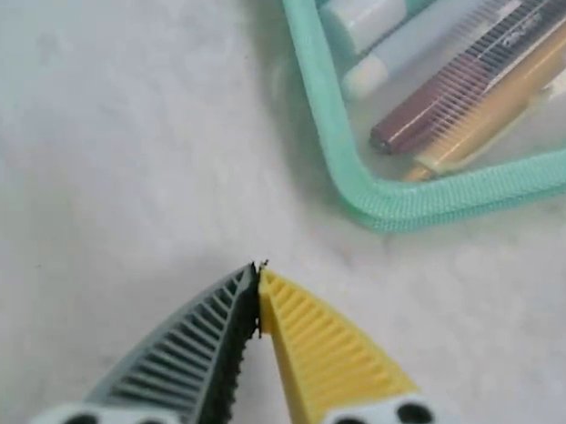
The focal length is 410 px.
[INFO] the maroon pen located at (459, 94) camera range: 5in
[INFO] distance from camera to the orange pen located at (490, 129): 5in
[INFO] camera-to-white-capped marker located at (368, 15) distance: 6in
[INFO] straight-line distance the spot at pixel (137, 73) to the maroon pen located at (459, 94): 5in
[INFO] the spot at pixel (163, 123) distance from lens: 6in
